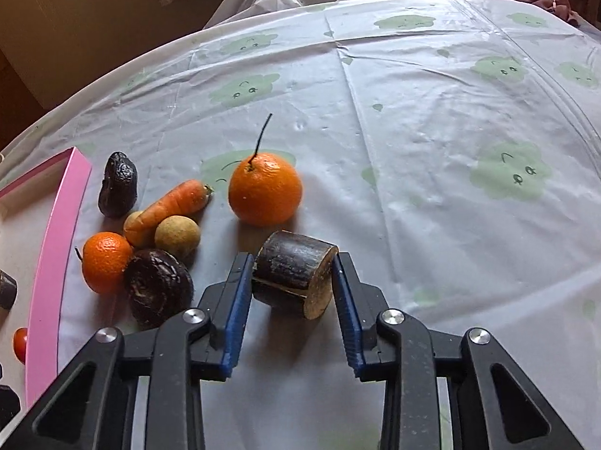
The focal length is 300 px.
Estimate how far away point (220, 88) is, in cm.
26.7
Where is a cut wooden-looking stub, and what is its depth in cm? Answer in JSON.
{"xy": [292, 266], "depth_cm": 10.9}
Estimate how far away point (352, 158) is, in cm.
18.1
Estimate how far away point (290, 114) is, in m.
0.220
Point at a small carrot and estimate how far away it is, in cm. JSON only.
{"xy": [188, 197], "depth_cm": 17.2}
